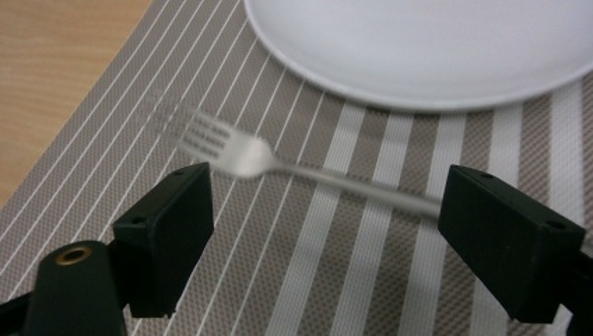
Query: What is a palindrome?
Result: A palindrome is a word or phrase that reads the same backwards as forwards, such as "level".
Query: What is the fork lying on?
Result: A striped mat
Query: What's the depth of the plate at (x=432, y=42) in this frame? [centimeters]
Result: 15.9
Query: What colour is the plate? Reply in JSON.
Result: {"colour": "white"}
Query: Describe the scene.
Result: A metal fork and a white plate rest on a grey-brown mat with pale stripes. Part of a light wooden surface shows at the upper left, and the black jaws of a gripper reach in from the lower corners.
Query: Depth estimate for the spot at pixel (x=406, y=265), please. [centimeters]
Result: 11.7
